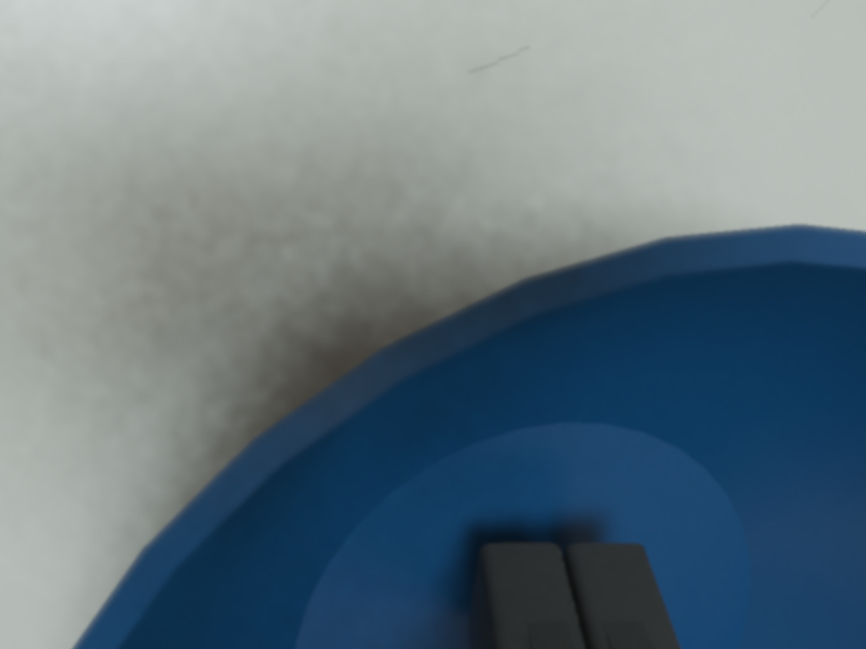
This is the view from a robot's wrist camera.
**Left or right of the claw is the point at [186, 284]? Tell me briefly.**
Easy: left.

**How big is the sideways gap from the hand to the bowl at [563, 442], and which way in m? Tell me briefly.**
Probably 0.002 m right.

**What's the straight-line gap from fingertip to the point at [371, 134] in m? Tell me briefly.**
About 0.064 m.

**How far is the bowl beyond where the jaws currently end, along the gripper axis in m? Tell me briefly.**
0.013 m in the pointing direction.

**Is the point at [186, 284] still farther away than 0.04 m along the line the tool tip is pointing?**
Nope

